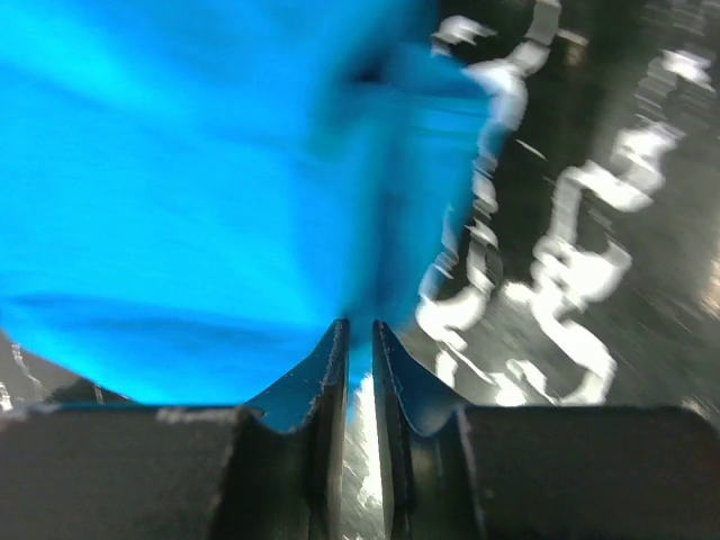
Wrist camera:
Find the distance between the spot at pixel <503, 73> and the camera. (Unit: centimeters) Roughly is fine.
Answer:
~12 centimeters.
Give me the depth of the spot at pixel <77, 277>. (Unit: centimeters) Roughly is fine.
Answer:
~20 centimeters.
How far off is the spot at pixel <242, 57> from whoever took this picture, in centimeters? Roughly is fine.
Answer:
~13 centimeters.
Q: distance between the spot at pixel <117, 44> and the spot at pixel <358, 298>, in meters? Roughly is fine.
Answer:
~0.11 meters.
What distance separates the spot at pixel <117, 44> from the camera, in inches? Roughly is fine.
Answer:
~5 inches.
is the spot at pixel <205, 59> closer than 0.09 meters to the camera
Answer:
No.
